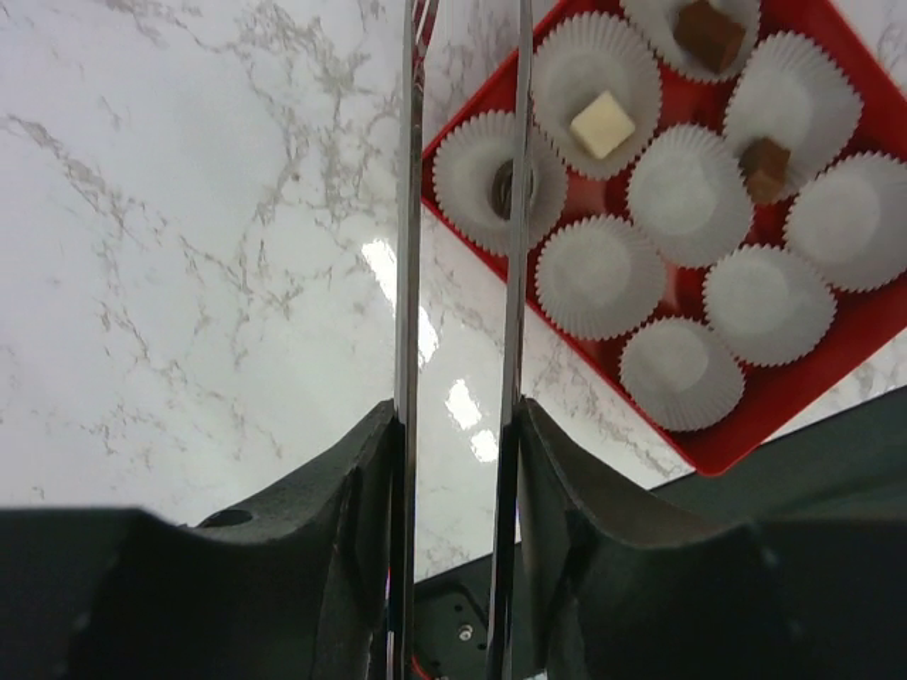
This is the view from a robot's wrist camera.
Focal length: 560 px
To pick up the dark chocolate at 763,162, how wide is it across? 2.4 cm
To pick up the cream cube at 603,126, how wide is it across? 2.9 cm
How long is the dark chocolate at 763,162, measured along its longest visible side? 3.6 cm
